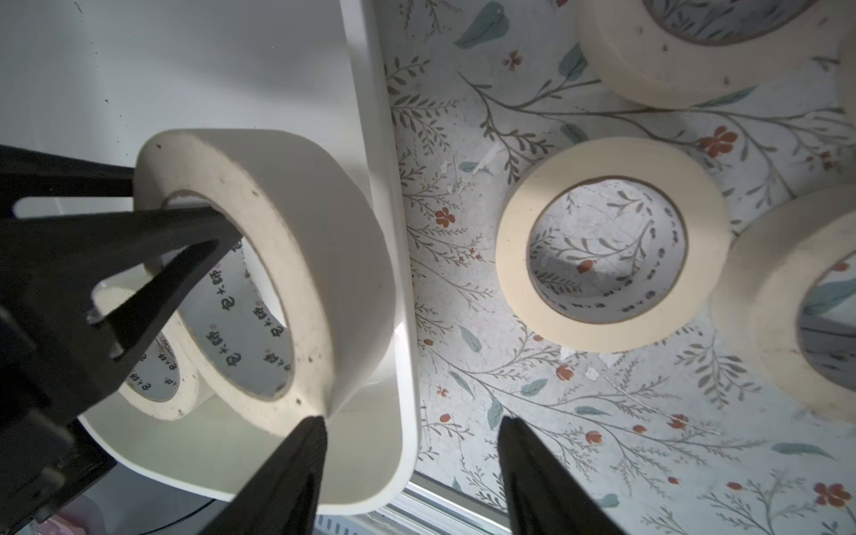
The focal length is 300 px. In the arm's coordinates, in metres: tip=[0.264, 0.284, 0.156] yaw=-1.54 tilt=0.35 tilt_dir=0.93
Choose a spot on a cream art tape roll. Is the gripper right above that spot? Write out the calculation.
Cream art tape roll: pixel (254, 170)
Where the gripper would land: (470, 286)
Offset right in the picture ≈ -0.055 m
Offset up in the picture ≈ 0.076 m
Picture right, in the arm's axes = (cos(yaw), sin(yaw)) = (cos(-1.54), sin(-1.54)) = (0.031, -1.000)
Picture up, in the arm's axes = (-sin(yaw), cos(yaw)) = (1.000, 0.031)
Move = offset right · picture right + offset up · picture up = -0.055 · (0.031, -1.000) + 0.076 · (1.000, 0.031) = (0.074, 0.057) m
Goal = tip + move = (0.264, 0.284) + (0.074, 0.057) = (0.338, 0.341) m
Length of the move = √(0.074² + 0.057²) = 0.093 m
Lined up (within 0.02 m)? 0.093 ≥ 0.02, so no
